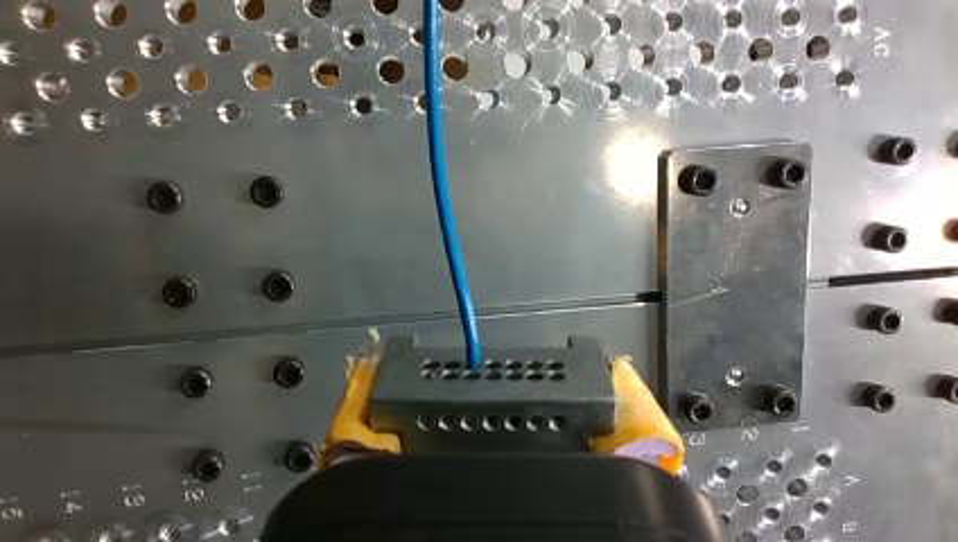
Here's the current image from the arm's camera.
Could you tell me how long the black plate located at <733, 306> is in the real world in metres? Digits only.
0.099
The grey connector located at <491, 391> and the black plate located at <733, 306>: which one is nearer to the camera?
grey connector
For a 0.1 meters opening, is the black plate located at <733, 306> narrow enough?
Yes.
